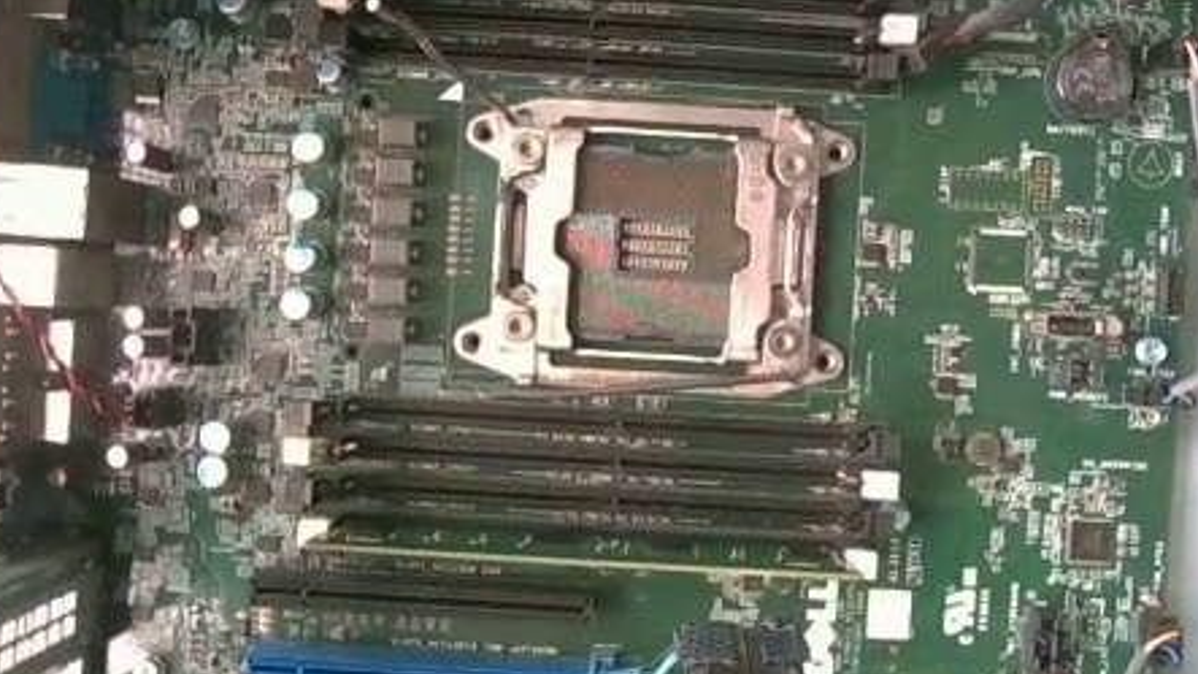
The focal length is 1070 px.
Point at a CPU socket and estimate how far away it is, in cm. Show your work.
Location: (655, 226)
Edge pixels: (497, 240), (816, 254)
Size in pixels = √((816 − 497)² + (254 − 240)²) = 319 px
True size ≈ 8.4 cm
Distance from the camera = focal length × true size ÷ size in pixels = 1070 × 8.4 ÷ 319 = 28.2 cm
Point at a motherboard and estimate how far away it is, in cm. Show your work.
Location: (596, 301)
Edge pixels: (114, 387), (1163, 408)
Size in pixels = √((1163 − 114)² + (408 − 387)²) = 1049 px
True size ≈ 27.5 cm
Distance from the camera = focal length × true size ÷ size in pixels = 1070 × 27.5 ÷ 1049 = 28.1 cm
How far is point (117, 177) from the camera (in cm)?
27.0
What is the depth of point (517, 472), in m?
0.283
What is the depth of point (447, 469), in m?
0.283
